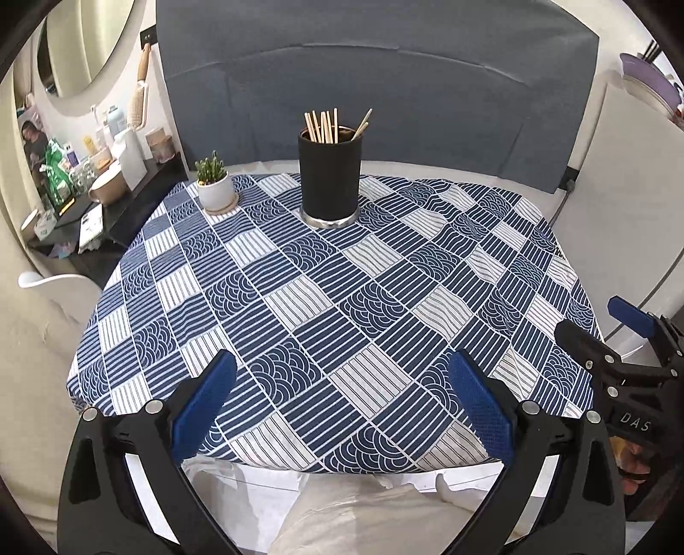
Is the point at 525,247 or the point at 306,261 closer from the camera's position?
the point at 306,261

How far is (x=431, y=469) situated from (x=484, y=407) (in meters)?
0.23

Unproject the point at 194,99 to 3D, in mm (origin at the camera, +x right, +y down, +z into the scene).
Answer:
(-377, -460, 483)

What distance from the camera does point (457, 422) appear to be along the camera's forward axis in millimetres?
259

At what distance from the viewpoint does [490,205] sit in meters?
0.54

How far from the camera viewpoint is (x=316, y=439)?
25.0cm

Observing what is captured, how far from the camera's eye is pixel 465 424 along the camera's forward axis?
25.6cm

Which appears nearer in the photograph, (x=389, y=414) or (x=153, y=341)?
(x=389, y=414)

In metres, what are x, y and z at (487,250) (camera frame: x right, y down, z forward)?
(0.282, -0.053, 0.449)

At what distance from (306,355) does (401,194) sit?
407 millimetres

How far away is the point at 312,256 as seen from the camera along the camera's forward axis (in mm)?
426

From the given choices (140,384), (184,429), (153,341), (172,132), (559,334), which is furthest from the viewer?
(172,132)

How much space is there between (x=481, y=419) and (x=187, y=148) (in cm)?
83.0

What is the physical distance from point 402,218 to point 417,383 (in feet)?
1.05

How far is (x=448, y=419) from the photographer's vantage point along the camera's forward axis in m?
0.26

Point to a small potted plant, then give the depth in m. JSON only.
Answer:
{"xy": [213, 188], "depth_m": 0.449}

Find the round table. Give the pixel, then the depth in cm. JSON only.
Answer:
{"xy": [128, 384], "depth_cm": 26.3}

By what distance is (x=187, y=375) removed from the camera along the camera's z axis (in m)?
0.29

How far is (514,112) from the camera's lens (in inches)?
18.38

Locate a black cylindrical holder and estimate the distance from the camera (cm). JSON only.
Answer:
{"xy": [328, 175], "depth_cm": 39.8}
